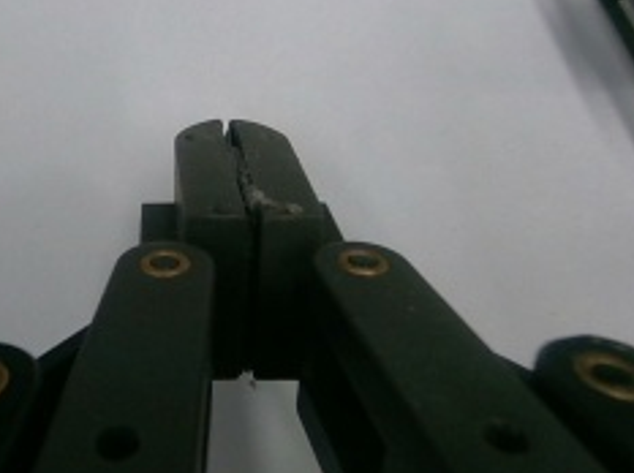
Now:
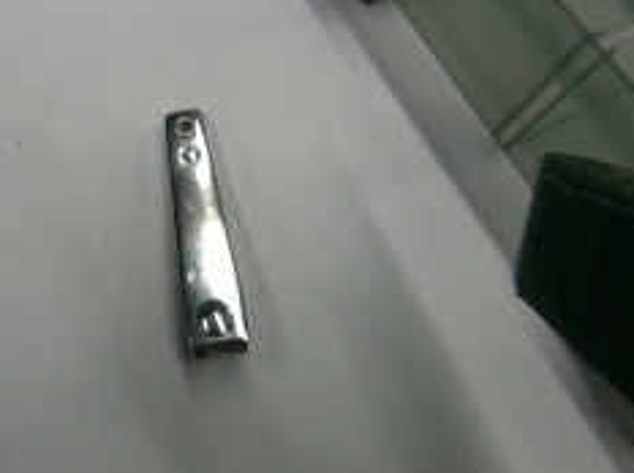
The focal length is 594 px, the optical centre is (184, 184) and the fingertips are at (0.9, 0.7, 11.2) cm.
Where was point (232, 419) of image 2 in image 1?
out of view
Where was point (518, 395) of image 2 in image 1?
out of view
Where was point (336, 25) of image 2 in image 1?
[596, 95]
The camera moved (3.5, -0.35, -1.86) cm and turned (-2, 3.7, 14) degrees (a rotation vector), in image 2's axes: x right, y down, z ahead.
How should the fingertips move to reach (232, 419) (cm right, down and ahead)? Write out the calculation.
Same point in image 1: out of view, so can't triangulate
Depth by eye ≈ 12.0 cm
Right of the camera = (x - centre x) * depth / focal length = (232 - 184) * 12.0 / 594 = 1.0 cm
Down from the camera = (y - centre y) * depth / focal length = (419 - 184) * 12.0 / 594 = 4.7 cm
From the fingertips = (right, down, depth) - fingertips = (1.0, 4.7, 12.0) - (0.9, 0.7, 11.2) = (0.1, 4.0, 0.8) cm
Between the fingers? no
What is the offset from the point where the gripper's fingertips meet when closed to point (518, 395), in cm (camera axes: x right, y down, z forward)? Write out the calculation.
Same point in image 1: out of view, so can't triangulate
Depth by eye ≈ 11.9 cm
Right of the camera = (x - centre x) * depth / focal length = (518 - 184) * 11.9 / 594 = 6.7 cm
Down from the camera = (y - centre y) * depth / focal length = (395 - 184) * 11.9 / 594 = 4.2 cm
From the fingertips = (right, down, depth) - fingertips = (6.7, 4.2, 11.9) - (0.9, 0.7, 11.2) = (5.8, 3.5, 0.7) cm
Between the fingers? no
